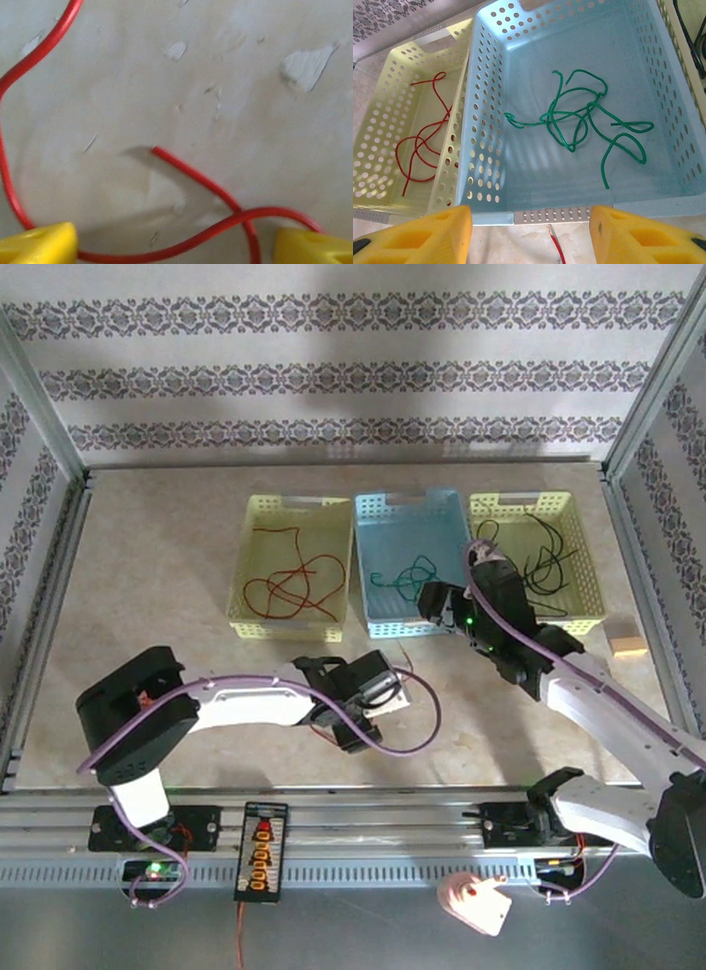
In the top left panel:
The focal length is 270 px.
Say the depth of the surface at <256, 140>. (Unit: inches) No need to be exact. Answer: 4 in.
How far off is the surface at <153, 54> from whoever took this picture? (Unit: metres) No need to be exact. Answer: 0.09 m.
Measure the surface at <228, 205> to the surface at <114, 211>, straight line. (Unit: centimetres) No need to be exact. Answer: 4 cm.
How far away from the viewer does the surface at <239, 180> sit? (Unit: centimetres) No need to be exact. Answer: 9 cm.
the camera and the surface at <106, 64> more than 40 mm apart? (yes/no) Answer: Yes.
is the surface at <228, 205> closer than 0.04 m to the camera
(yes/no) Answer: No.
